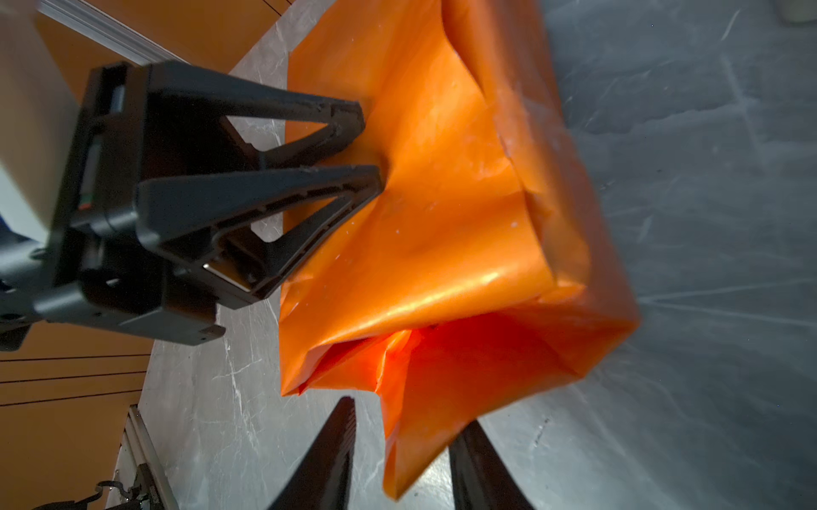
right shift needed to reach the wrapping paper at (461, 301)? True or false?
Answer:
true
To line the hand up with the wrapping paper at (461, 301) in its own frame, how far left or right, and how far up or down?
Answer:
right by 1.7 cm, then up by 3.8 cm
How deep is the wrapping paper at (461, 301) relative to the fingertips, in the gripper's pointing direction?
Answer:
0.6 cm
